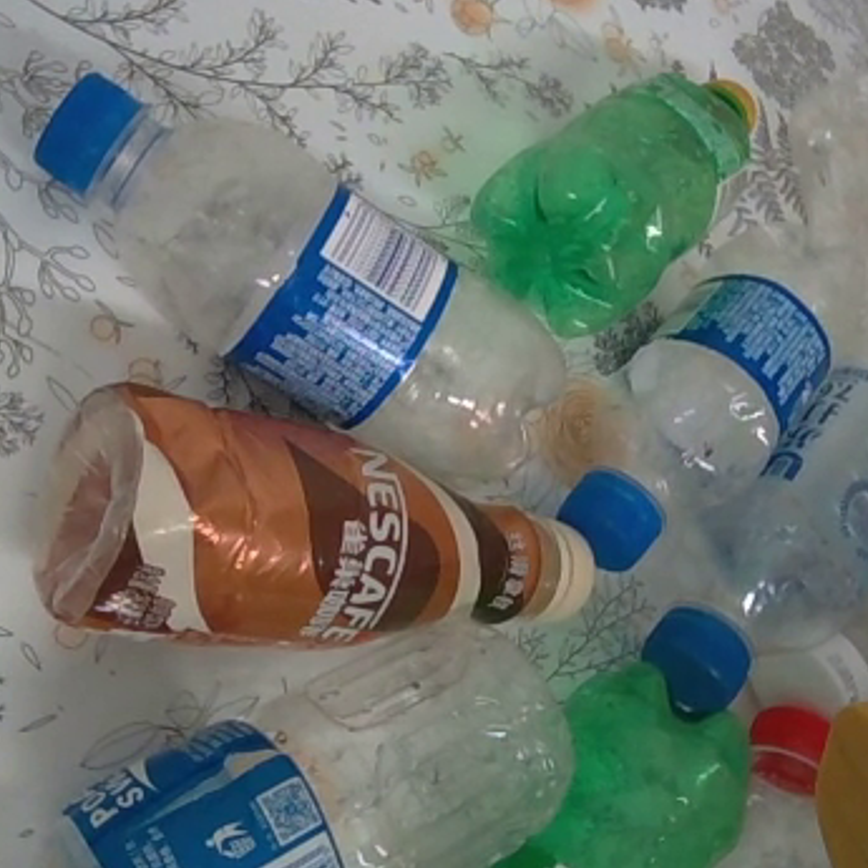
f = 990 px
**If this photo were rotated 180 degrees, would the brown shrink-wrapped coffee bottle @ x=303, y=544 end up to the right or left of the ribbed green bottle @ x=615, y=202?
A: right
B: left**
A: right

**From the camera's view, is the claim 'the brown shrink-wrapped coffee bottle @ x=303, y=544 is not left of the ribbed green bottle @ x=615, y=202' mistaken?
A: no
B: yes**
B: yes

